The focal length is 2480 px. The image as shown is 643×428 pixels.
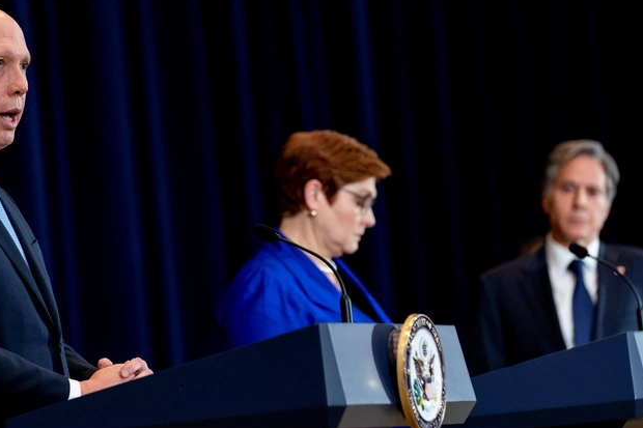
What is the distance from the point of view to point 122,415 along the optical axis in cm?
365

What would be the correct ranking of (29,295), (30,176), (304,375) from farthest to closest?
(30,176) → (29,295) → (304,375)

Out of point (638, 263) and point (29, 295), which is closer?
point (29, 295)

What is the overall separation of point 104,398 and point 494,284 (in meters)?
4.16

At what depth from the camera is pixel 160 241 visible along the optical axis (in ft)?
25.7

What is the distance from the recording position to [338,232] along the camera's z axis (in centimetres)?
628

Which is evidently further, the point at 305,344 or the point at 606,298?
the point at 606,298

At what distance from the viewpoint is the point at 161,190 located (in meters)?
7.87

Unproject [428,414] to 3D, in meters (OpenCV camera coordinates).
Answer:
(0.16, 0.30, 3.72)

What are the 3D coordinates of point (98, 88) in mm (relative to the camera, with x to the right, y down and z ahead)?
(-684, -384, 7595)

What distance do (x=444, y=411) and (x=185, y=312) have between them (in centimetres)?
424

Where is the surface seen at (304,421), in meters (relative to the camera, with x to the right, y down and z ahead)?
(-0.02, 0.28, 3.36)

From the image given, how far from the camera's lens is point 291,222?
636cm

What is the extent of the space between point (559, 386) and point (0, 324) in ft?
4.40

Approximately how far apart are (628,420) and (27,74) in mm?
2860

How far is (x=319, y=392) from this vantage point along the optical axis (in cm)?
333

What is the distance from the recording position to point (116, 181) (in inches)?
297

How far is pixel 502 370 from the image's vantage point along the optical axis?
5.02m

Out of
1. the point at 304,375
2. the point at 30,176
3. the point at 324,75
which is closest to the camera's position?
the point at 304,375

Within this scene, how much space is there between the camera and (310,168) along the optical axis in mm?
6269

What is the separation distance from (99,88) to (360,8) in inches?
76.7

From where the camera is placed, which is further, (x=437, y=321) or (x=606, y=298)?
(x=437, y=321)

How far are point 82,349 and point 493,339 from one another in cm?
126
